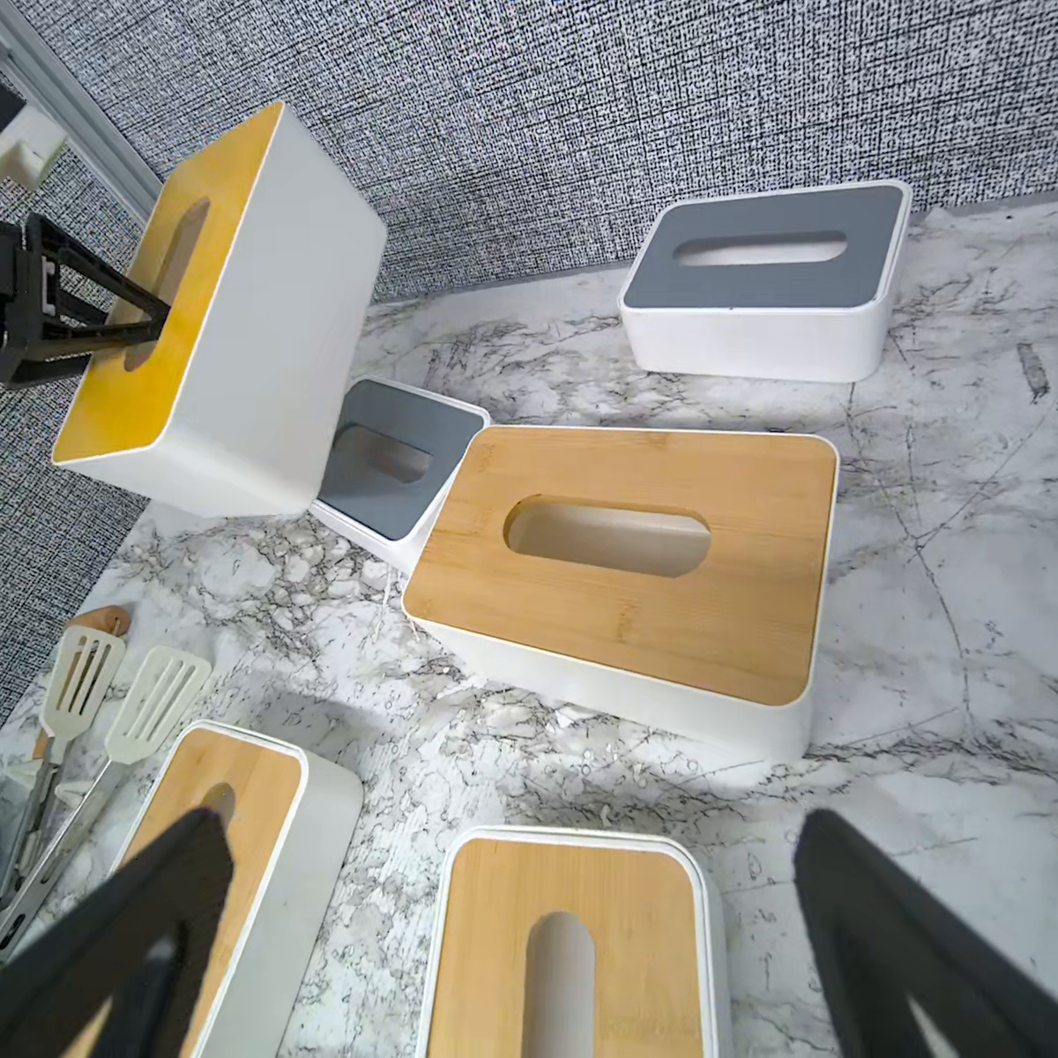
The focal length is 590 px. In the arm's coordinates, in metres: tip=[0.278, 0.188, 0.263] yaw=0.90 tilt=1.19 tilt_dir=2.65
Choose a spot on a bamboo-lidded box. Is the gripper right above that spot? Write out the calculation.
Bamboo-lidded box: at (621, 607)
Where the gripper would land: (712, 960)
Offset right in the picture: about -0.011 m
Offset up in the picture: about 0.127 m
Picture right, in the arm's axes = (cos(yaw), sin(yaw)) = (cos(0.90), sin(0.90)) = (0.622, 0.783)
Picture up, in the arm's axes = (-sin(yaw), cos(yaw)) = (-0.783, 0.622)
Move = offset right * picture right + offset up * picture up = -0.011 * (0.622, 0.783) + 0.127 * (-0.783, 0.622) = (-0.106, 0.070) m
Goal = tip + move = (0.278, 0.188) + (-0.106, 0.070) = (0.172, 0.258) m
Distance to move = sqrt((-0.106)^2 + 0.070^2) = 0.127 m
Lined up (within 0.02 m)? 0.127 >= 0.02, so no
